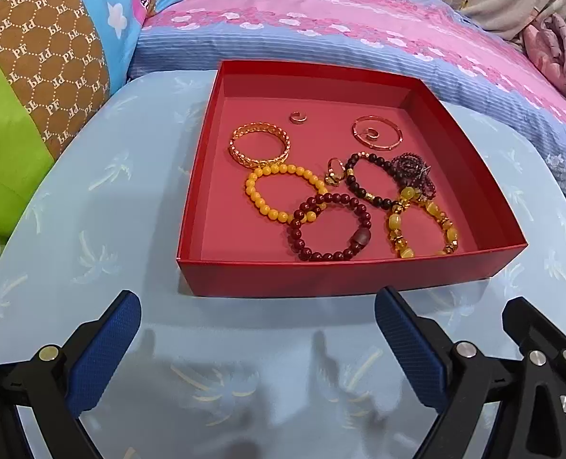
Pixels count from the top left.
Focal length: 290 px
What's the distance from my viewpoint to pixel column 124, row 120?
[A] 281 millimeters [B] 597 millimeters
[A]
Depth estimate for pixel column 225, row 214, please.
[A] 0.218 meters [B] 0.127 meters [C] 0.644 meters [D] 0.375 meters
[A]
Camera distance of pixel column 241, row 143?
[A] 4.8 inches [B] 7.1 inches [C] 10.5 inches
[C]
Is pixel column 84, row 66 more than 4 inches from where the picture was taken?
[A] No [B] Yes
[B]
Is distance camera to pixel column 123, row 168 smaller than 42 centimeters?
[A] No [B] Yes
[B]
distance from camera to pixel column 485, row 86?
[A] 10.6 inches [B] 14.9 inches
[B]
